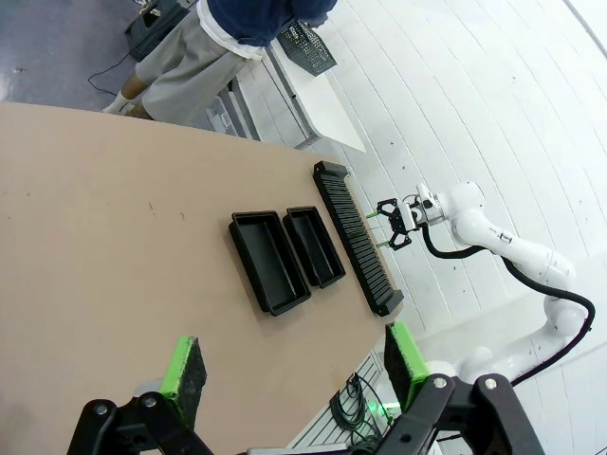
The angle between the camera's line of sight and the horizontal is 28 deg.
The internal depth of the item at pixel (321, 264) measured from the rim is 0.03 meters.
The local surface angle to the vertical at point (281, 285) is 89 deg.
